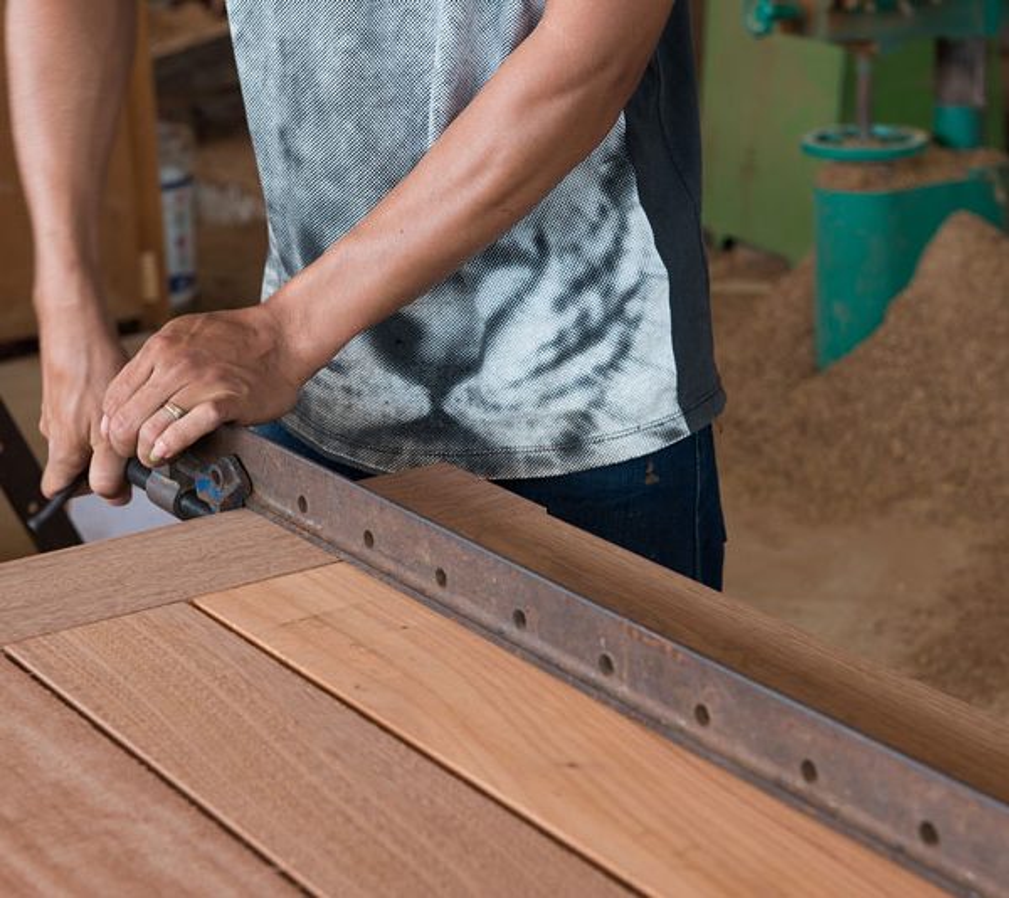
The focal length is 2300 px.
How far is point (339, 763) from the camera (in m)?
1.427
